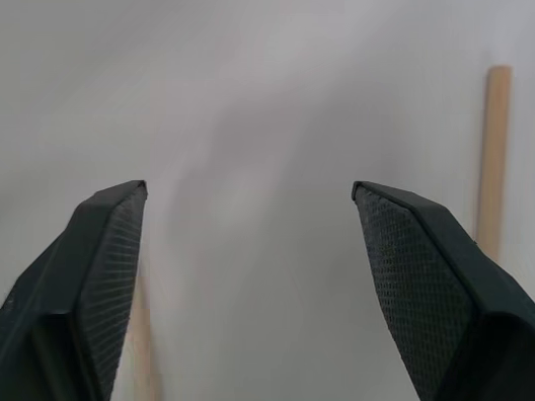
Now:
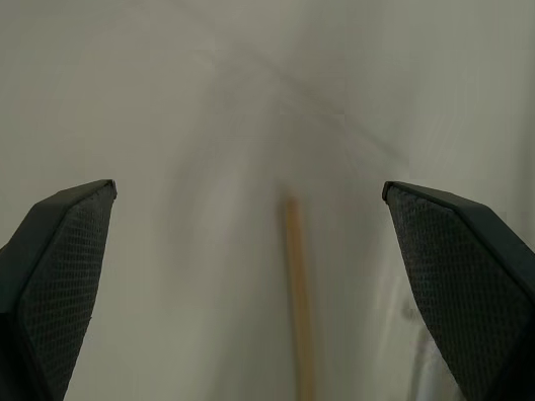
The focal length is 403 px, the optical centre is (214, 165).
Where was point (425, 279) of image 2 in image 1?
on the gripper
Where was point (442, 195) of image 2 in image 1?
on the gripper
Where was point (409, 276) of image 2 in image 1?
on the gripper
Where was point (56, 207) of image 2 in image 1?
on the gripper
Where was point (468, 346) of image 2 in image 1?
on the gripper
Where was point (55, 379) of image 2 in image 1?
on the gripper
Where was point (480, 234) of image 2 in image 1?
on the gripper
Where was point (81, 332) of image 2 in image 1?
on the gripper
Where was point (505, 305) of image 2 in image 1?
on the gripper
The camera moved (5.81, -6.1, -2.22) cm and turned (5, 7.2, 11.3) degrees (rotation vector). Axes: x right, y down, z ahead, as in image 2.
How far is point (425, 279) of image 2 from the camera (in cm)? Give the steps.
In image 1: it moves with the camera, so can't triangulate
Estimated depth: about 8.4 cm
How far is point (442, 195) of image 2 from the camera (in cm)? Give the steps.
In image 1: it moves with the camera, so can't triangulate
Estimated depth: about 8.4 cm
